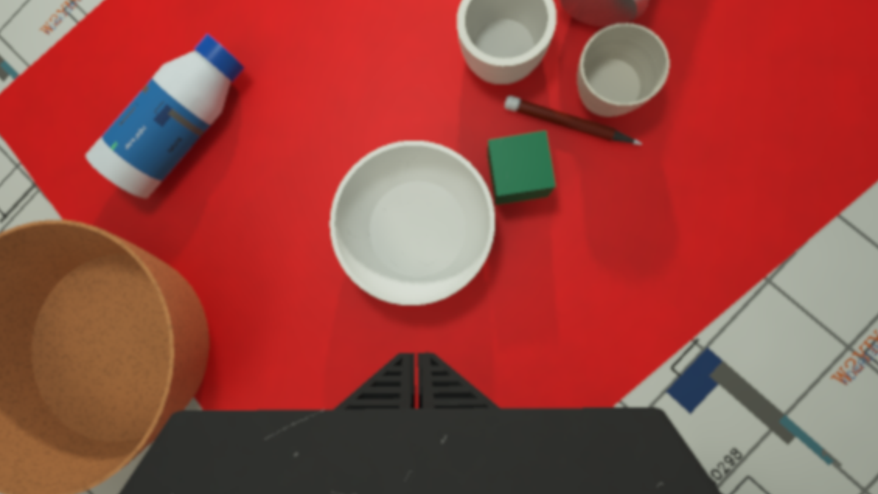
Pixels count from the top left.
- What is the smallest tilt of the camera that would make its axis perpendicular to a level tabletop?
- 6°
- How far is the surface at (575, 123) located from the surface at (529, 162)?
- 50 millimetres
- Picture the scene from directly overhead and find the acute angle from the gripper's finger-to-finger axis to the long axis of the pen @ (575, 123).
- 21°
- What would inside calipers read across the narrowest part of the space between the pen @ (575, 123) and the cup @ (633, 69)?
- 5 millimetres
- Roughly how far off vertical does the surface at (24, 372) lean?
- 14°
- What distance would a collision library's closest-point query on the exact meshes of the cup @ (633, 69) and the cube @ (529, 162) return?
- 32 millimetres
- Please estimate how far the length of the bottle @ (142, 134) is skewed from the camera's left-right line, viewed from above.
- 49°
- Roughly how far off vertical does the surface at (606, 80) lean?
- 90°
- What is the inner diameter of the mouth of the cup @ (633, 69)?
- 46 millimetres
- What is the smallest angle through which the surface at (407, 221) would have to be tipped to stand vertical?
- 90°
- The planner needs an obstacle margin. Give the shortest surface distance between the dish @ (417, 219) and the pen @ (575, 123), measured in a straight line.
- 52 millimetres
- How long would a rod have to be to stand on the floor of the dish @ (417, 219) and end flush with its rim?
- 34 millimetres
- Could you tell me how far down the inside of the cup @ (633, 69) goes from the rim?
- 33 millimetres
